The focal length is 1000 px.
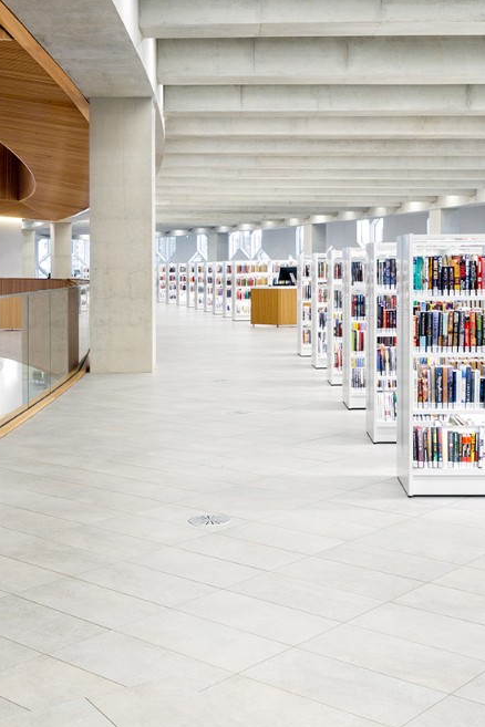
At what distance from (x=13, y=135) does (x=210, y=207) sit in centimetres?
1931

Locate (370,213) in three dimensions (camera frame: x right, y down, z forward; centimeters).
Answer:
(468, -553, 3660)

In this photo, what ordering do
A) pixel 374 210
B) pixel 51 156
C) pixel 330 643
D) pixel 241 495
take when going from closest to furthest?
pixel 330 643 < pixel 241 495 < pixel 51 156 < pixel 374 210

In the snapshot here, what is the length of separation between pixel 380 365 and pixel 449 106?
22.2 feet

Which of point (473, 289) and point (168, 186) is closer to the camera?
point (473, 289)

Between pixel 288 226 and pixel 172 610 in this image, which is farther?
pixel 288 226

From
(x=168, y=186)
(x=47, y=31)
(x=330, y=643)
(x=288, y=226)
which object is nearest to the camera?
(x=330, y=643)

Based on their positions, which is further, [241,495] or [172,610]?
[241,495]

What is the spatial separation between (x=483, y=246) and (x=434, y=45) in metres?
6.37

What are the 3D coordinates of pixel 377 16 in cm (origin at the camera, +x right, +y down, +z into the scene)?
(135, -346, 977)

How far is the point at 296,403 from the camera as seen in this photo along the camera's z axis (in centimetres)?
1134

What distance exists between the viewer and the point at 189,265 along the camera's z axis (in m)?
40.6

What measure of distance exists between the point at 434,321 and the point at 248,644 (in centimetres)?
340

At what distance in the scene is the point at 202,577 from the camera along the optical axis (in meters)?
4.93

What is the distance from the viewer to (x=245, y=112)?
14929 mm

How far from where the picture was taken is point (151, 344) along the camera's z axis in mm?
13616

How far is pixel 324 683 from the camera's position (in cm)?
372

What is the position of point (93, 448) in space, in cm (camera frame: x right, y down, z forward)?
(-121, 68, 822)

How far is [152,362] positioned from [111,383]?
1.21m

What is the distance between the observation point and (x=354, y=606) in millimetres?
4539

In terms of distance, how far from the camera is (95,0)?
8.07 m

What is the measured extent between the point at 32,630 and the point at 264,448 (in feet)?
14.5

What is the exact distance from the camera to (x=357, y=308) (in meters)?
11.1
